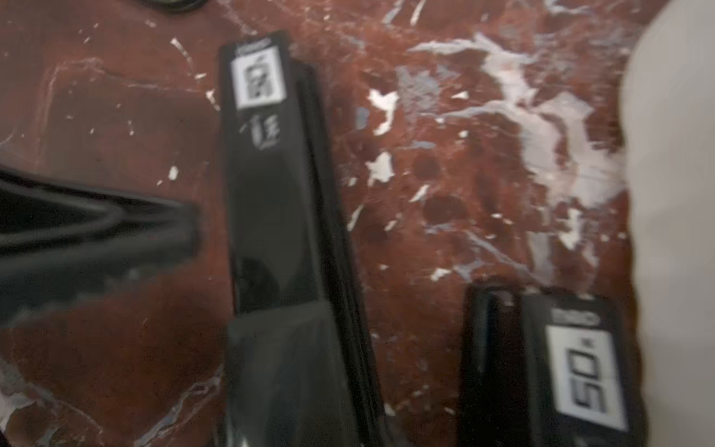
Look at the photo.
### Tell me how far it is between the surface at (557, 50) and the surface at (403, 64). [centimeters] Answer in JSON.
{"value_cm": 5.4}

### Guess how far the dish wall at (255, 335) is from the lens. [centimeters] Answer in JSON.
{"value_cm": null}

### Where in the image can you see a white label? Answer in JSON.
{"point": [261, 80]}

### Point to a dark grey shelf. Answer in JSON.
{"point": null}

